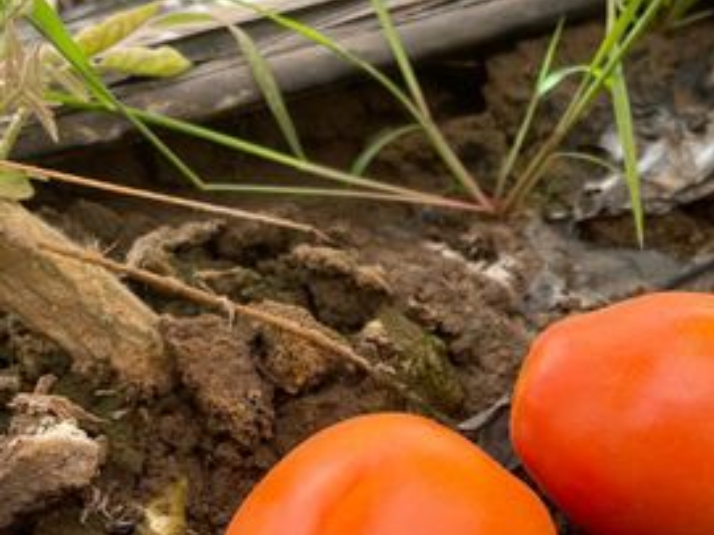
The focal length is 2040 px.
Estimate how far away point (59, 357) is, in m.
0.43
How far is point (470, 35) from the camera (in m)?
0.54
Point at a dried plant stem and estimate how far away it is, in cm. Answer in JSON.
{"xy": [227, 307], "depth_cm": 41.0}
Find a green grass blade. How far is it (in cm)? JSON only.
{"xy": [628, 140], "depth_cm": 47.2}
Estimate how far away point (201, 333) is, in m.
0.43
